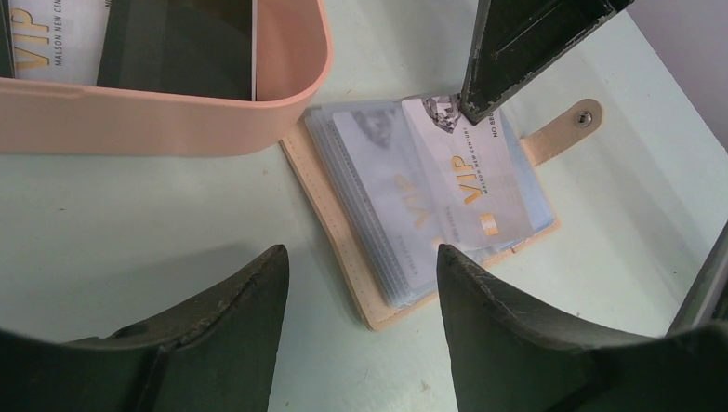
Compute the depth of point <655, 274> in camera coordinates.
~28.9 cm.
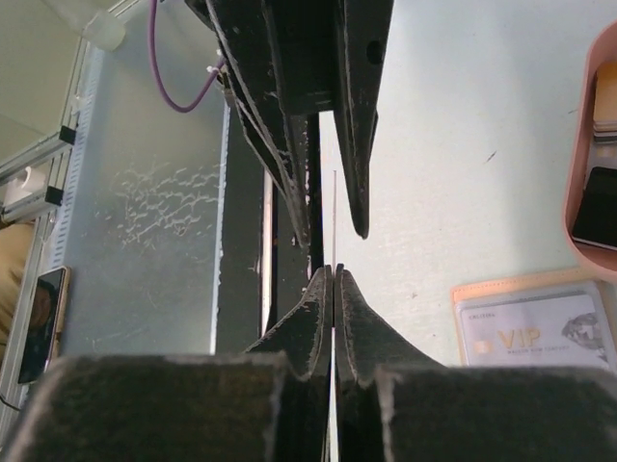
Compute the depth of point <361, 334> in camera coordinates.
~8.7 cm.
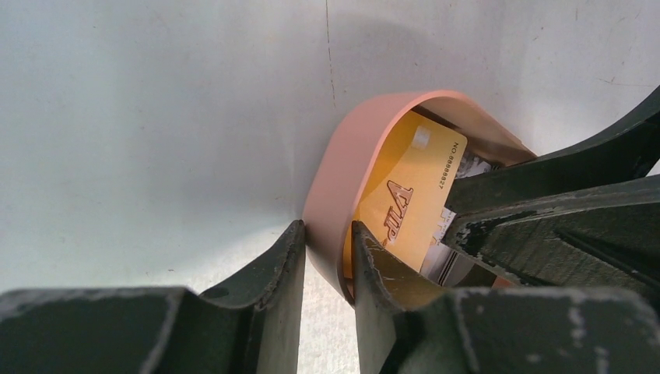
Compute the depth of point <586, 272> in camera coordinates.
~11.2 cm.
